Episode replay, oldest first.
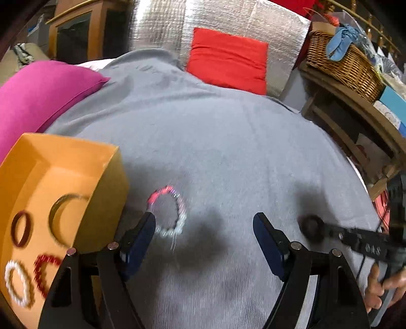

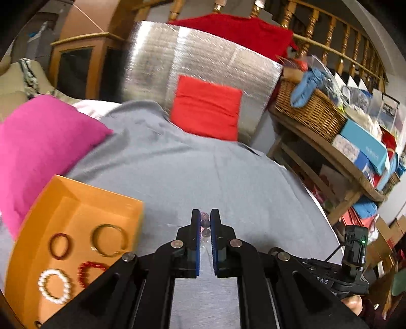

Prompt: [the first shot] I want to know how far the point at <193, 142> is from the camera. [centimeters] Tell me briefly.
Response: Close to 24.0cm.

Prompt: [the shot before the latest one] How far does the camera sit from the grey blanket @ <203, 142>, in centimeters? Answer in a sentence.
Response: The camera is 24.7cm from the grey blanket @ <203, 142>.

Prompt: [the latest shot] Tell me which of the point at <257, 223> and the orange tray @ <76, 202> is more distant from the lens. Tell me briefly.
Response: The point at <257, 223>, by depth.

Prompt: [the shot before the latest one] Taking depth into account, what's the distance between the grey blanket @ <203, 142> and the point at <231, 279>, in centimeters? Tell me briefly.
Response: Around 19.8cm.

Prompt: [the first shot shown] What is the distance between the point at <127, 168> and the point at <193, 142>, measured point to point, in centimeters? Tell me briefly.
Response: Estimated: 10.8cm.

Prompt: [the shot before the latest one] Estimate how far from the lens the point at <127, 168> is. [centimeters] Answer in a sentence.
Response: The camera is 18.5cm from the point at <127, 168>.

